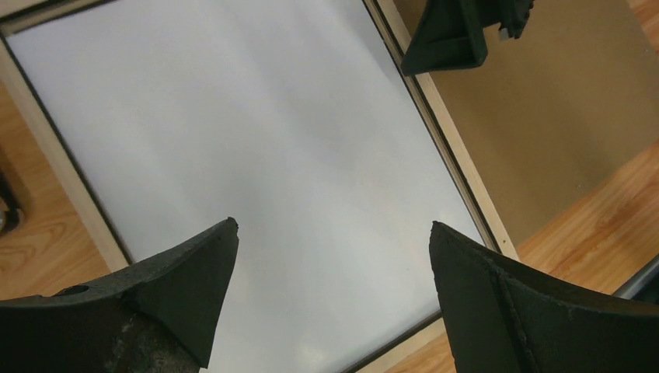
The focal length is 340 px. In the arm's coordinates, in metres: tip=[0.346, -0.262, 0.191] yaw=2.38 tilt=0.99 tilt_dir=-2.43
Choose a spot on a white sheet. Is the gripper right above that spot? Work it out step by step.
White sheet: at (229, 105)
Going straight down, the gripper lands at: (304, 224)
Gap right in the picture ≈ -0.073 m
Gap up in the picture ≈ 0.111 m
Picture right, in the arm's axes = (cos(yaw), sin(yaw)) = (cos(2.38), sin(2.38)) = (-0.724, 0.690)
Picture up, in the arm's axes = (-sin(yaw), cos(yaw)) = (-0.690, -0.724)
Move = gap right × picture right + gap up × picture up = -0.073 × (-0.724, 0.690) + 0.111 × (-0.690, -0.724) = (-0.024, -0.131) m
Target = tip + move = (0.346, -0.262) + (-0.024, -0.131) = (0.322, -0.393) m
Distance to move = √((-0.024)² + (-0.131)²) = 0.133 m
Lined up (within 0.02 m)? 0.133 ≥ 0.02, so no
